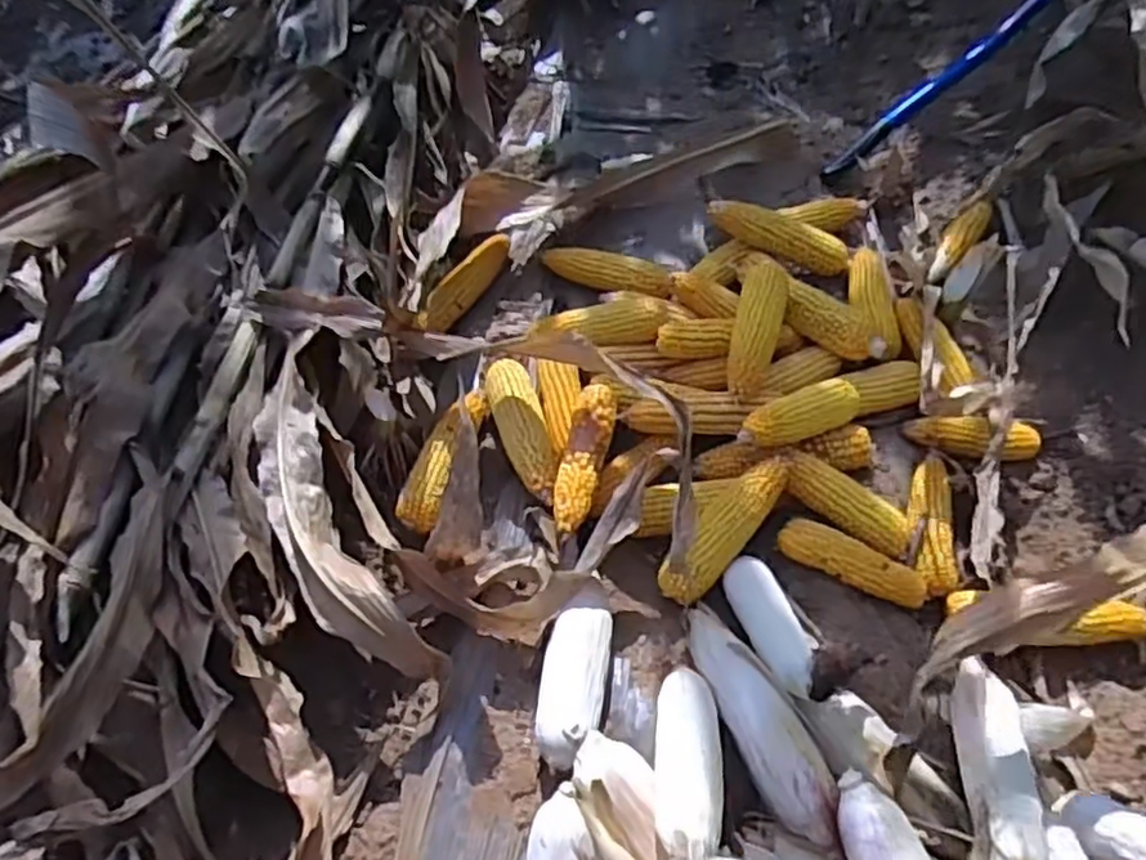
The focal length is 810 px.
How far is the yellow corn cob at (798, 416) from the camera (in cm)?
87.7
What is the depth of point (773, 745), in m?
0.712
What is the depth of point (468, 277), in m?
1.105
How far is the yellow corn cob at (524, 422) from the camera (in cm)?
96.0
